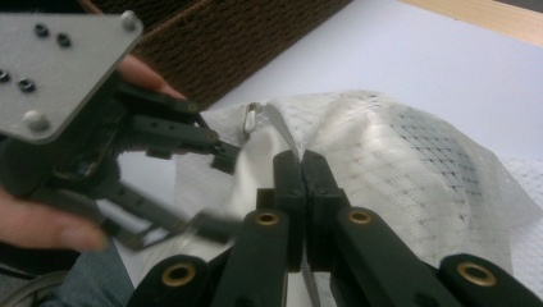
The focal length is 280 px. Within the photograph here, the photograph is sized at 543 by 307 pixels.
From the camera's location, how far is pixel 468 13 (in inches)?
14.15

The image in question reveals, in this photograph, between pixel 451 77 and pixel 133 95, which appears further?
pixel 451 77

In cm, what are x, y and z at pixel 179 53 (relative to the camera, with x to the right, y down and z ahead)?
(-9.6, -10.6, 29.2)

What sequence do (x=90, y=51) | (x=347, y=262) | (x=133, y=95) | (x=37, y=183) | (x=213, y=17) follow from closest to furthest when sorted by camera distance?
(x=347, y=262) → (x=90, y=51) → (x=37, y=183) → (x=133, y=95) → (x=213, y=17)

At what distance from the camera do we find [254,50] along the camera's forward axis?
0.353 m

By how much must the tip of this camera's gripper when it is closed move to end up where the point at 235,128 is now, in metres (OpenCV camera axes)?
(-0.033, -0.023, 0.077)

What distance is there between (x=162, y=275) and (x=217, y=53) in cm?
30.2

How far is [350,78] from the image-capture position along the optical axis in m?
0.341

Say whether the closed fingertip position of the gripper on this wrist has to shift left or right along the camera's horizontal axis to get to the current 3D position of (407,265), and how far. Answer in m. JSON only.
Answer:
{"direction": "right", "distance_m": 0.018}

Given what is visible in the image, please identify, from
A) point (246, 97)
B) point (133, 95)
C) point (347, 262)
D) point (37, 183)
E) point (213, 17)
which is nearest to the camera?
point (347, 262)

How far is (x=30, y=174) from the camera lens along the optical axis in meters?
0.126

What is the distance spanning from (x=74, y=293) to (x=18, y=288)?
0.100 metres

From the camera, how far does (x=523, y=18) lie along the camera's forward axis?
13.21 inches

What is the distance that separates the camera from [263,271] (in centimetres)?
5.3

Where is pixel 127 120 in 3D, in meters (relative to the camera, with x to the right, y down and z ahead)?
(-0.083, -0.019, 0.160)

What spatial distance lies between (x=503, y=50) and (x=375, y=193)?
0.312m

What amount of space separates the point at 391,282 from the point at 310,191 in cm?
3.5

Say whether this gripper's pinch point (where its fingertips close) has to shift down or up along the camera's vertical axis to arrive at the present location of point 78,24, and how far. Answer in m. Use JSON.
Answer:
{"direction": "up", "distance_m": 0.053}

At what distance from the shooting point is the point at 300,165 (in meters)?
0.099

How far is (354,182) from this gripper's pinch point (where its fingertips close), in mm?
46

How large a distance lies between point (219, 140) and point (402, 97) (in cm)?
23.1

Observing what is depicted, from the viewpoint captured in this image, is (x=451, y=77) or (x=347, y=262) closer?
(x=347, y=262)

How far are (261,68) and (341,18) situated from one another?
14.4 centimetres

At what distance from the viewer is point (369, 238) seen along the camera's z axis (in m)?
0.062

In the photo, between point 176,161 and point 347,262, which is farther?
point 176,161

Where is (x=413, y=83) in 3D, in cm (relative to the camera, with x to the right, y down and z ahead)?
(16.3, -8.0, 31.8)

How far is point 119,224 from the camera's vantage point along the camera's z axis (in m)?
0.138
